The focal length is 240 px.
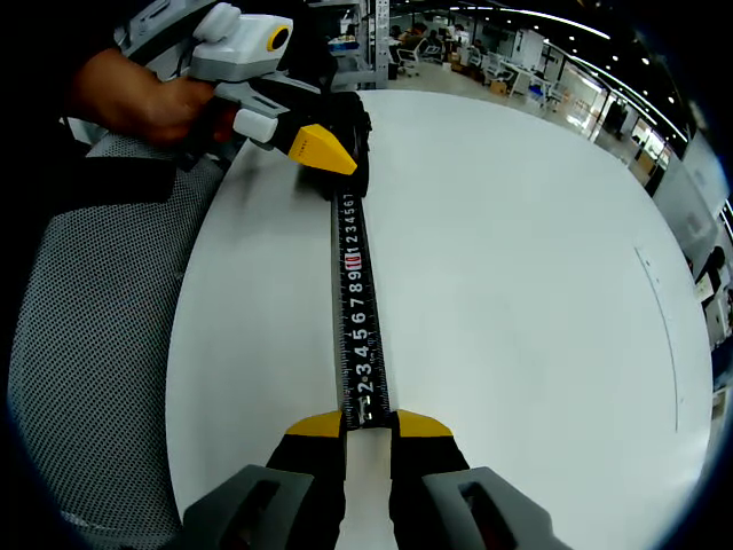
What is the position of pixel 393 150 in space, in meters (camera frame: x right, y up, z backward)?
(0.027, 0.158, -0.239)

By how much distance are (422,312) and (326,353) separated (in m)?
0.07

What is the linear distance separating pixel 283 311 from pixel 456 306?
4.60 inches

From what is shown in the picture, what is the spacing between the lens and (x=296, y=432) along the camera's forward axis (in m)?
0.08

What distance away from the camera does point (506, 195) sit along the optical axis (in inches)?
8.23

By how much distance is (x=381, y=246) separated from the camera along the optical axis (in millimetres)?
178

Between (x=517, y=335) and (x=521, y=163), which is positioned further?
(x=521, y=163)

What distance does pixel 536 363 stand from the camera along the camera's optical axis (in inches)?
5.37

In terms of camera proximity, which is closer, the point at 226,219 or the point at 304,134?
the point at 304,134

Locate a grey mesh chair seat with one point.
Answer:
[93,298]

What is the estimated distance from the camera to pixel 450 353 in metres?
0.14

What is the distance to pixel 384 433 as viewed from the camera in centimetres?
12.1

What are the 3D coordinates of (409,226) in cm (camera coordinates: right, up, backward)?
(3.2, 5.2, -18.7)

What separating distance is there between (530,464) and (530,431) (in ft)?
0.09

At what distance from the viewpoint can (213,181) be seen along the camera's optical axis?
24.2cm

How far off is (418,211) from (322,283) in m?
0.10

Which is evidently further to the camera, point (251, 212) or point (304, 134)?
point (251, 212)

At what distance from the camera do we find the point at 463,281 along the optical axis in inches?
6.50
